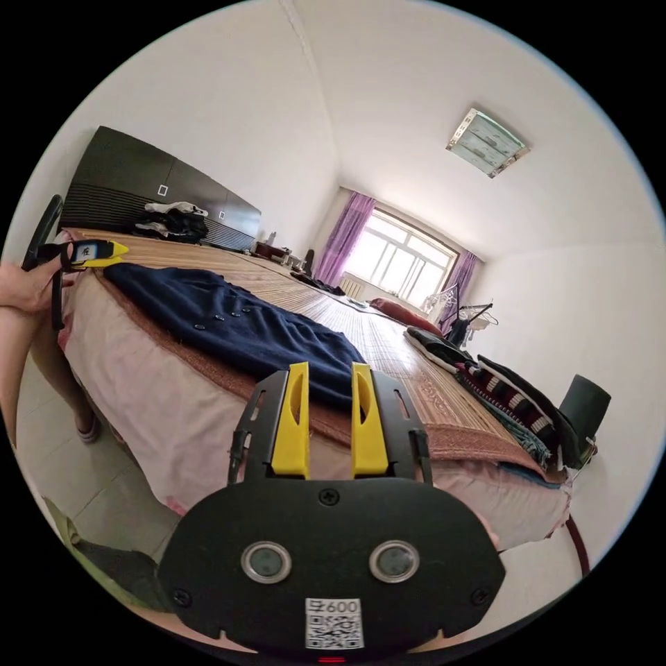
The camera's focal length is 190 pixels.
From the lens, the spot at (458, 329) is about 283 cm away.
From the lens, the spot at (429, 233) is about 423 cm away.
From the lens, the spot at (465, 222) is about 316 cm away.
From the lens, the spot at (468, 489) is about 18 cm away.
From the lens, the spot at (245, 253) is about 229 cm away.
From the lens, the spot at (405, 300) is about 474 cm away.
